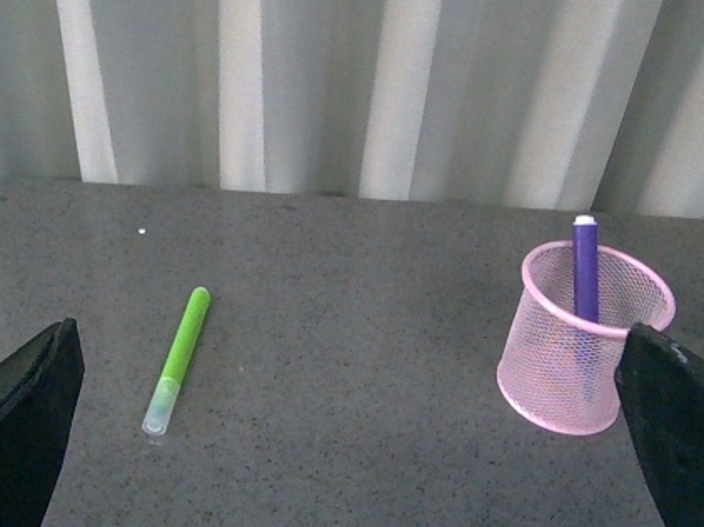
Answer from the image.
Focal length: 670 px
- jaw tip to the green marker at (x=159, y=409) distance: 35.3 cm
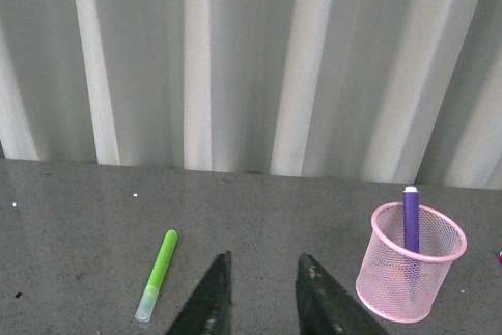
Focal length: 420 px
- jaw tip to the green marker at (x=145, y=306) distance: 35.1 cm
